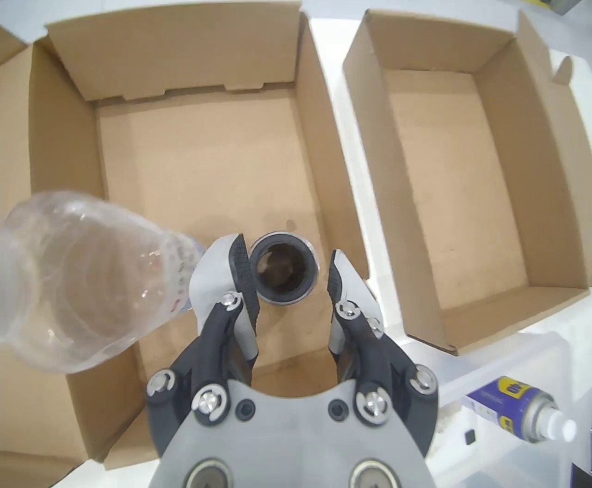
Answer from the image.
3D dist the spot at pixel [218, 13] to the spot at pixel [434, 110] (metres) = 0.261
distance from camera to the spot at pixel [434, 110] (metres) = 0.268
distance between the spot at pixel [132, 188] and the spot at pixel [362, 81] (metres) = 0.247
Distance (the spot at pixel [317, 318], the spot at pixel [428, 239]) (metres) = 0.158
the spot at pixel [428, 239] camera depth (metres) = 0.253
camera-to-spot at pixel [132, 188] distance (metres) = 0.206
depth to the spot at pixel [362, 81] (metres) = 0.211
